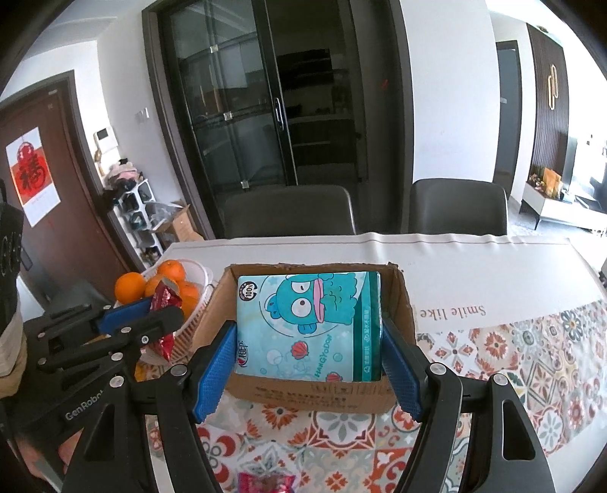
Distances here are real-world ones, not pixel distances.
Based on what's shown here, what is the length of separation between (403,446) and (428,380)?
0.265 meters

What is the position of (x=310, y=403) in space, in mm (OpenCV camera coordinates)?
(4, 172, 245)

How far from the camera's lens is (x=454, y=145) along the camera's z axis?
1027 mm

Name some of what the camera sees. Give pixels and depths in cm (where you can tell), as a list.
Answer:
- patterned tablecloth (512, 360)
- red wrapped packet (265, 483)
- teal cartoon tissue pack (309, 326): 10.2 cm

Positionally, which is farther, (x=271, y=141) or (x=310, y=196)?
(x=271, y=141)

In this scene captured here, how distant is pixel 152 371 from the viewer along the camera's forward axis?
0.345 metres

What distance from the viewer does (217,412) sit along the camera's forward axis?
0.289 metres

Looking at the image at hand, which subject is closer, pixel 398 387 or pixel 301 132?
pixel 398 387

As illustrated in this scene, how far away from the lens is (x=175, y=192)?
149.5cm

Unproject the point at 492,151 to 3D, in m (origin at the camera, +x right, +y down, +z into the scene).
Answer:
(1.136, -0.670, 0.975)

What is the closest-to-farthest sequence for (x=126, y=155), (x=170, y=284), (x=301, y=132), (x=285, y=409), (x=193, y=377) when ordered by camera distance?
1. (x=193, y=377)
2. (x=170, y=284)
3. (x=285, y=409)
4. (x=126, y=155)
5. (x=301, y=132)

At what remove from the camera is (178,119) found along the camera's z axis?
1.202 metres

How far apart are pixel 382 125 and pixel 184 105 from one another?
130.9 cm

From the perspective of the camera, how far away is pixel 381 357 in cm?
9.5

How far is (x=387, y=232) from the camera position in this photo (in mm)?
1713

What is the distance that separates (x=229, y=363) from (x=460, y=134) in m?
1.481

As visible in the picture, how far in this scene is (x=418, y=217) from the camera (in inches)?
23.18

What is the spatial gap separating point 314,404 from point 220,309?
0.169m
